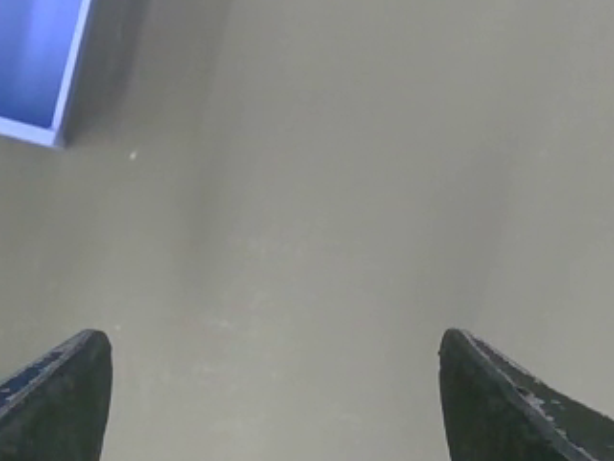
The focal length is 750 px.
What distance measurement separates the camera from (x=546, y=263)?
34.8 centimetres

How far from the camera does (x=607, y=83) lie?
0.349m

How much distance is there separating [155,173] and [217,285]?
2.11 inches

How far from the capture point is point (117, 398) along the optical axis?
312 mm

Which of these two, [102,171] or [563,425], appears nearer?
[563,425]

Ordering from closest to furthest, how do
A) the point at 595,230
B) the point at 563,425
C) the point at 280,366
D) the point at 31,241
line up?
the point at 563,425 → the point at 31,241 → the point at 280,366 → the point at 595,230

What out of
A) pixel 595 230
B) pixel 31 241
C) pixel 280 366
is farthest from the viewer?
pixel 595 230

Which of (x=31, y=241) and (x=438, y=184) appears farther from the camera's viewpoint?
(x=438, y=184)

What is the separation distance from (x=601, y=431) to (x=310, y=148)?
0.779 feet

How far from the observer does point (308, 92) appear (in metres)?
0.320

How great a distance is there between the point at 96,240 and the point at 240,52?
0.320ft

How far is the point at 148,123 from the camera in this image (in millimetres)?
306

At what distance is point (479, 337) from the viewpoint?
0.344 metres

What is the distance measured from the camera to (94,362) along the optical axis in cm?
13.3

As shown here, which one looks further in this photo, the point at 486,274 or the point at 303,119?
the point at 486,274

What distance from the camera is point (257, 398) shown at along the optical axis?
0.324 metres

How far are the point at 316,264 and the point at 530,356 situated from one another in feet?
0.369

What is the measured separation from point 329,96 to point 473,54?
0.068 m

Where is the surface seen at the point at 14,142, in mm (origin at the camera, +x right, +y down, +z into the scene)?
(-117, -35, 296)

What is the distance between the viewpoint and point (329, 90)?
12.65 inches

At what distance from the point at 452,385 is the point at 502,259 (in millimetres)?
216

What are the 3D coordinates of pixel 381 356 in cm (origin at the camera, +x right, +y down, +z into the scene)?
(3.3, 5.6, 33.5)

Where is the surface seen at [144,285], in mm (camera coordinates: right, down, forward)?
(-68, 23, 311)
